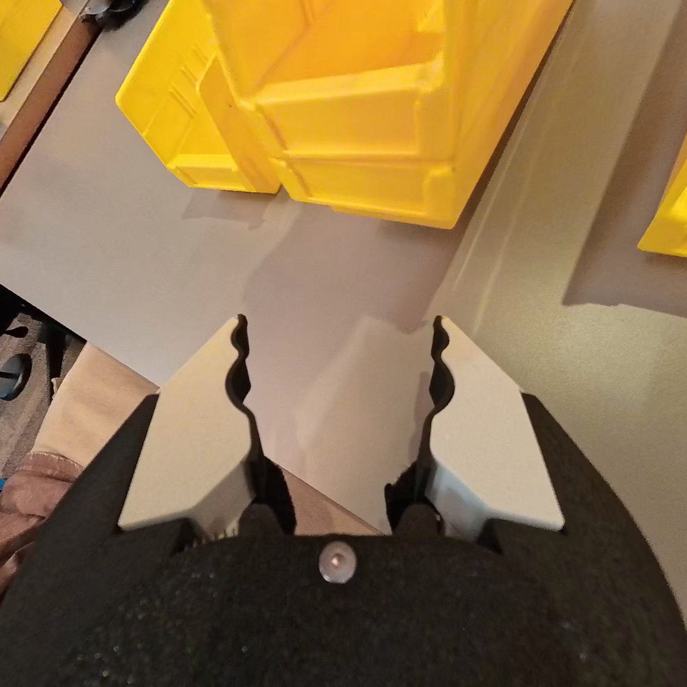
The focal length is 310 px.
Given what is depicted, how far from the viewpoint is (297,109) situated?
131 millimetres

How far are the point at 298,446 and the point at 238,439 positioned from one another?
14.7 centimetres

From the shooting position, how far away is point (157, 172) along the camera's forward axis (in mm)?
396

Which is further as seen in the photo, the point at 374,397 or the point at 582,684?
the point at 374,397

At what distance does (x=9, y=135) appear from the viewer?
1.987 feet

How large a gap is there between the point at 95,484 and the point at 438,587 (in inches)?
2.71

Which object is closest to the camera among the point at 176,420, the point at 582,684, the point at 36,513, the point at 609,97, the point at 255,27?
the point at 582,684

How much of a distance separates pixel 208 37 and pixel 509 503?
0.41 meters

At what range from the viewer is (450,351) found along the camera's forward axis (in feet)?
0.34

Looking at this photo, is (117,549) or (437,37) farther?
(437,37)

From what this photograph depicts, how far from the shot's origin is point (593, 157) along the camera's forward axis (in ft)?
0.64

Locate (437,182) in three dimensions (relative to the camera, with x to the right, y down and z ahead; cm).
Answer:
(3.9, -6.7, 13.1)

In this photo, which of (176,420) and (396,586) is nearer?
(396,586)

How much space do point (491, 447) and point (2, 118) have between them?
1.03 m

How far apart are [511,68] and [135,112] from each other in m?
0.28

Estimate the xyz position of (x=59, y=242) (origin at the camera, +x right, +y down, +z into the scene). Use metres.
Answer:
(-0.401, -0.141, 0.446)

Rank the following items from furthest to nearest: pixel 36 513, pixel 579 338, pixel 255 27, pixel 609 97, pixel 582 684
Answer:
1. pixel 36 513
2. pixel 609 97
3. pixel 579 338
4. pixel 255 27
5. pixel 582 684

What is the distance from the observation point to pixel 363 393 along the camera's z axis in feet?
0.68

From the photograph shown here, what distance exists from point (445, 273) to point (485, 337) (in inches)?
2.01

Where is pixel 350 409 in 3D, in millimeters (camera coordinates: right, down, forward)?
(5, 45, 207)

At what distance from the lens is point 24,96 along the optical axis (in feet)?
2.03

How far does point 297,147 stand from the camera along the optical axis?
15.1 cm

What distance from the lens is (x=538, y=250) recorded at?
190mm
